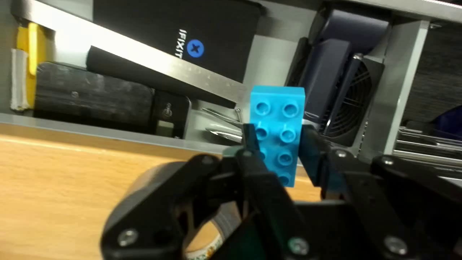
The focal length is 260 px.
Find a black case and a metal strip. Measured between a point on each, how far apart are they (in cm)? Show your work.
Black case: pixel (218, 22), depth ≈ 33.7 cm
Metal strip: pixel (214, 82), depth ≈ 34.9 cm
Offset across the image ≈ 7.5 cm
Depth offset = 34.9 - 33.7 = 1.2 cm
Total distance = sqrt(offset across the image^2 + depth offset^2) = sqrt(7.5^2 + 1.2^2) = 7.6 cm
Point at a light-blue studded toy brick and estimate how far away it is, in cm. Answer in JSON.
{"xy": [276, 101], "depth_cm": 15.9}
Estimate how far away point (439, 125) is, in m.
1.229
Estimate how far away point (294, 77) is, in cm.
38.0
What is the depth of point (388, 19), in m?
0.333
